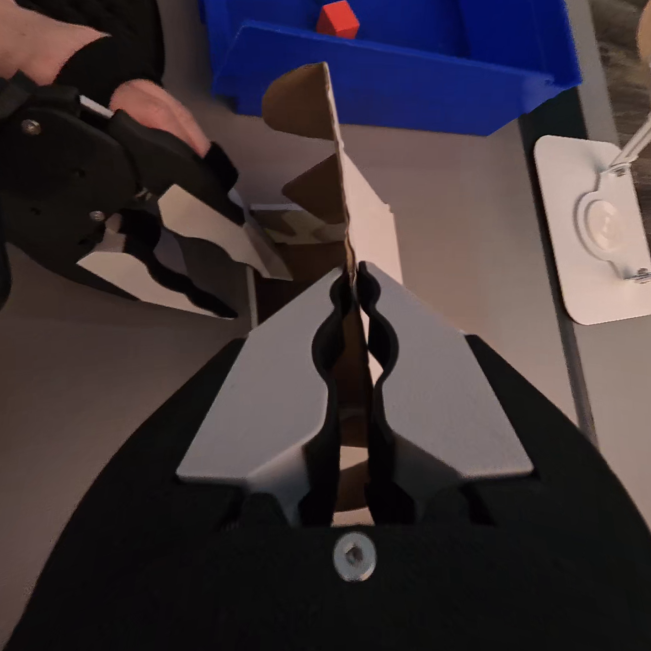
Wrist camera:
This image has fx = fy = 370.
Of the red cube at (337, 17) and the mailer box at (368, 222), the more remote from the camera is the red cube.
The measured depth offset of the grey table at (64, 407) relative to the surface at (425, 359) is 163 millimetres.
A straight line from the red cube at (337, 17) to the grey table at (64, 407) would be 365 millimetres long.
